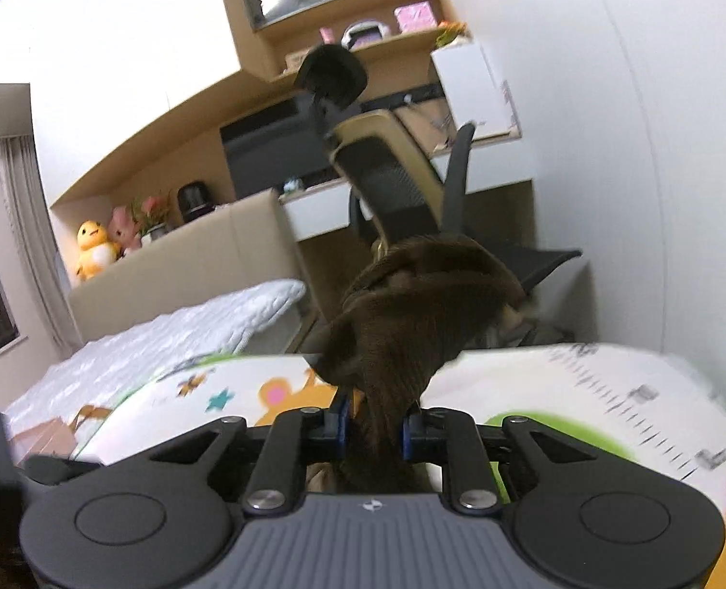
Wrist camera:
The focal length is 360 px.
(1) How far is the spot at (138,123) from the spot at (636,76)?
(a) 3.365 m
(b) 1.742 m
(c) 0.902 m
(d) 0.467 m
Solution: (b)
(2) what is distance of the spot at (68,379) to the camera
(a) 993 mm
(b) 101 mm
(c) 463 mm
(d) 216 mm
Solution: (a)
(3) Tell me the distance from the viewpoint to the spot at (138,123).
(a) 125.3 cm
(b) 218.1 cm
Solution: (a)
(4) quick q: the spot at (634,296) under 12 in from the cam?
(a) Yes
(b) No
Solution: (b)
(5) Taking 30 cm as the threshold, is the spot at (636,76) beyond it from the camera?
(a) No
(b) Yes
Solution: (b)
